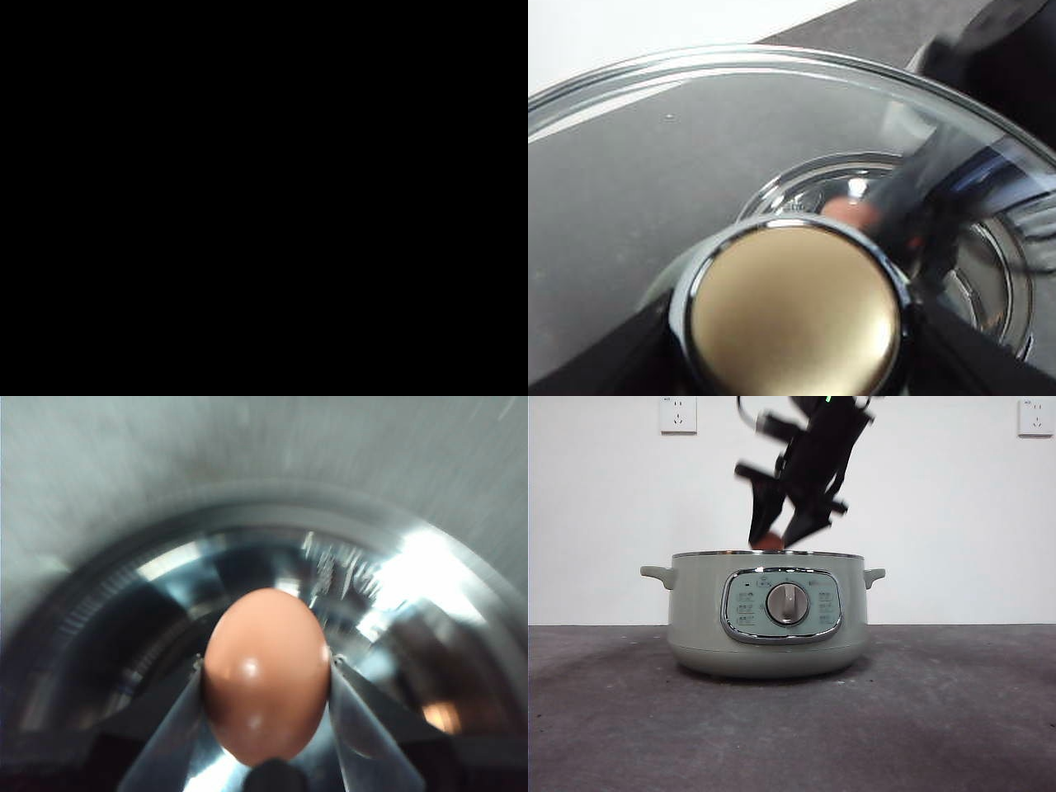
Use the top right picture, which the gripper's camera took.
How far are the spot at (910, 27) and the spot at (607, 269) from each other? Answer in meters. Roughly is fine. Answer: 0.60 m
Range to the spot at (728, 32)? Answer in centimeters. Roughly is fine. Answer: 87 cm
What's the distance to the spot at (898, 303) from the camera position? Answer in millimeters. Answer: 96 mm
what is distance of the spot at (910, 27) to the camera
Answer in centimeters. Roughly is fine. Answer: 89 cm
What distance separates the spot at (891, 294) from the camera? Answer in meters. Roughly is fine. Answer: 0.10 m
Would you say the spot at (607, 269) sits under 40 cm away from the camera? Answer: no
